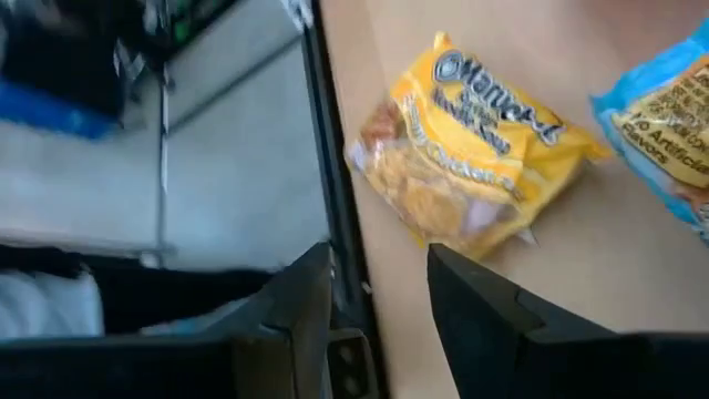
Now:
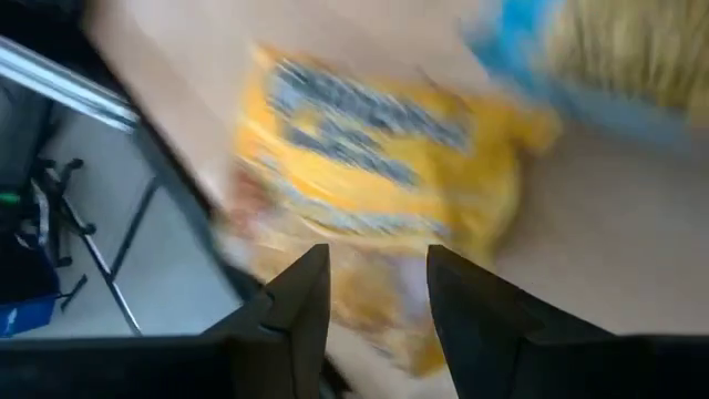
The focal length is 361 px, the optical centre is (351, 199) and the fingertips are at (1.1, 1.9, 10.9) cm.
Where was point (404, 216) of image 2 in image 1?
[489, 171]
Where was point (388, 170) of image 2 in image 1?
[491, 137]
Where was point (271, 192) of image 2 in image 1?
[404, 127]
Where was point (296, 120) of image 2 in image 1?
[444, 87]
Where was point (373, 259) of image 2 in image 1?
[455, 191]
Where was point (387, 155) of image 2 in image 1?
[495, 128]
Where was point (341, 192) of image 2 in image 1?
[453, 142]
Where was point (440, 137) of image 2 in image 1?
[536, 131]
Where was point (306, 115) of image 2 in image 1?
[452, 86]
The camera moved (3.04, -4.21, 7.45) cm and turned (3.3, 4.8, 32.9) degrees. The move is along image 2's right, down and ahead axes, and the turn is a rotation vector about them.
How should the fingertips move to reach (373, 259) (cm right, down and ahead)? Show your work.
Same point in image 1: (455, 191)
Lens distortion: small
Corrected for the turn = (455, 191) rotated by (-3.3, -4.8, -32.9) degrees = (410, 165)
Disparity in y = 165 - 259 = -94 px
Pixels from centre = 165 - 199 = -34 px
Depth = (focal length * move down - pixels from centre * move ahead) / disparity = (361 * (-4.21) - (-34) * 7.45) / (-94) = (-1519.81 - (-253.3)) / (-94) = -1266.51 / (-94) = 13.5 cm
Right of the camera = (x - centre x) * depth / focal length = (373 - 351) * 13.5 / 361 = 0.8 cm
Down from the camera = (y - centre y) * depth / focal length = (259 - 199) * 13.5 / 361 = 2.2 cm
From the fingertips = (right, down, depth) - fingertips = (0.8, 2.2, 13.5) - (1.1, 1.9, 10.9) = (-0.3, 0.3, 2.6) cm
If I closed now, would that point be between the fingertips? no
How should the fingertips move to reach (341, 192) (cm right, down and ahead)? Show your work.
Same point in image 1: (453, 142)
Lens distortion: small
Corrected for the turn = (453, 142) rotated by (-3.3, -4.8, -32.9) degrees = (382, 126)
Disparity in y = 126 - 192 = -66 px
Pixels from centre = 126 - 199 = -73 px
Depth = (focal length * move down - pixels from centre * move ahead) / disparity = (361 * (-4.21) - (-73) * 7.45) / (-66) = (-1519.81 - (-543.85)) / (-66) = -975.96 / (-66) = 14.8 cm
Right of the camera = (x - centre x) * depth / focal length = (341 - 351) * 14.8 / 361 = -0.4 cm
Down from the camera = (y - centre y) * depth / focal length = (192 - 199) * 14.8 / 361 = -0.3 cm
From the fingertips = (right, down, depth) - fingertips = (-0.4, -0.3, 14.8) - (1.1, 1.9, 10.9) = (-1.5, -2.2, 3.9) cm
If I closed now, would that point be between the fingertips? no
